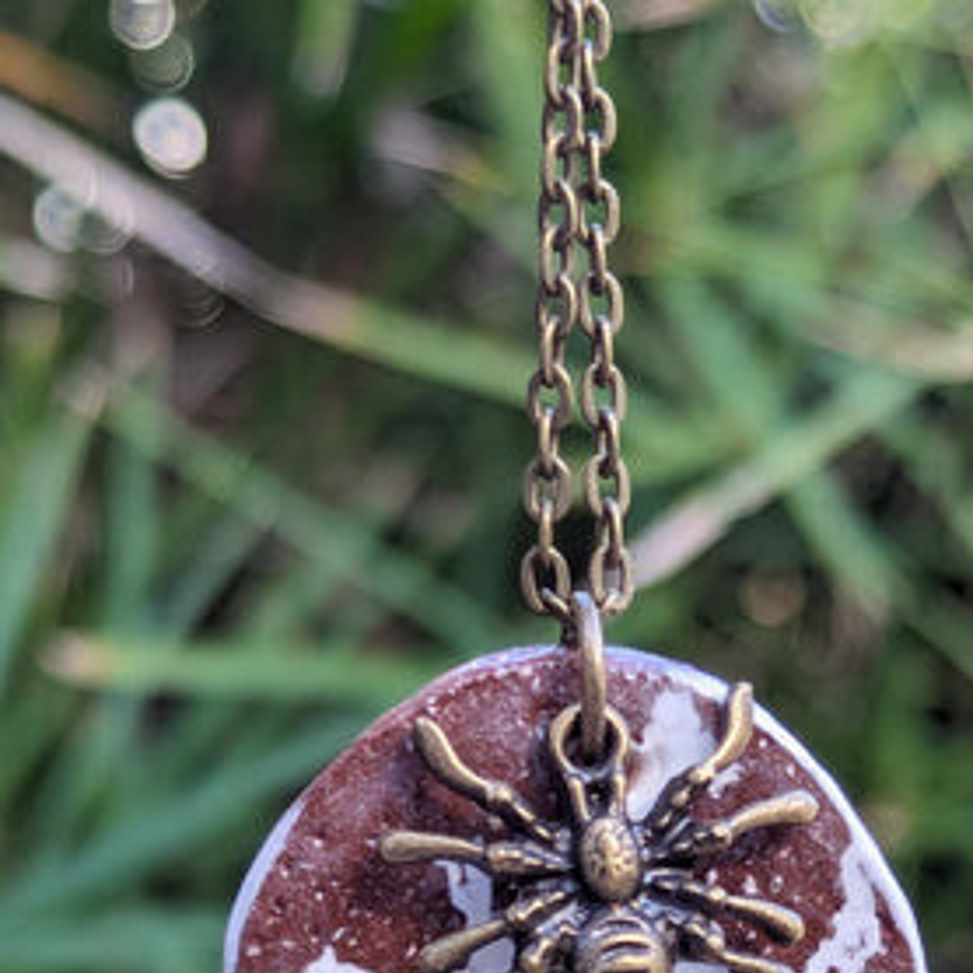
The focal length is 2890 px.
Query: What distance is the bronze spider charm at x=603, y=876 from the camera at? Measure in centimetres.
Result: 13.4 centimetres
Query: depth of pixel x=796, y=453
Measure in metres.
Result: 0.183 metres
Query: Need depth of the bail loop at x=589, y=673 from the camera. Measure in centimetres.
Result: 13.4 centimetres
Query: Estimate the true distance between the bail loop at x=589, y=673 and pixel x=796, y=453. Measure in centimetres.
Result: 5.3 centimetres
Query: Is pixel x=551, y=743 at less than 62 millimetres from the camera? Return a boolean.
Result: false
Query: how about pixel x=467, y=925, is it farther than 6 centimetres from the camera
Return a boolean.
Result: true
